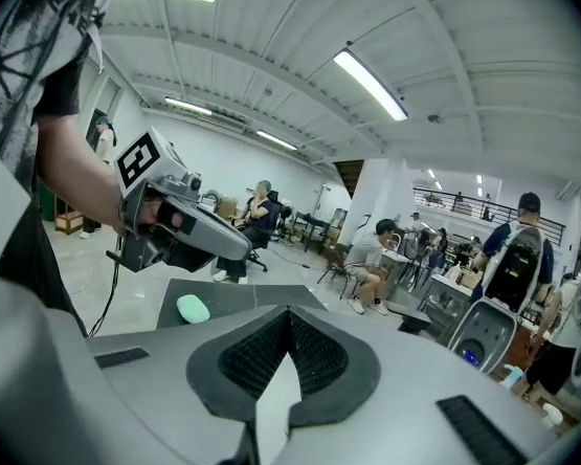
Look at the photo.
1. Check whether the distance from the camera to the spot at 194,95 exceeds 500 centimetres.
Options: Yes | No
No
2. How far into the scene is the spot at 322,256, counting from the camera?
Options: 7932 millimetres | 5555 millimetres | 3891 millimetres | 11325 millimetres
3891 millimetres
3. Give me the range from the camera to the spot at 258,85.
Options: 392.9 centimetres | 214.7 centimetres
214.7 centimetres
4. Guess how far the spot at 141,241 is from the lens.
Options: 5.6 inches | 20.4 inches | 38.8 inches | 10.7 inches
5.6 inches
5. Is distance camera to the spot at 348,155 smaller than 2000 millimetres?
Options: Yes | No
No
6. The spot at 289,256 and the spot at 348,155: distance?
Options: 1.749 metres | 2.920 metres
2.920 metres
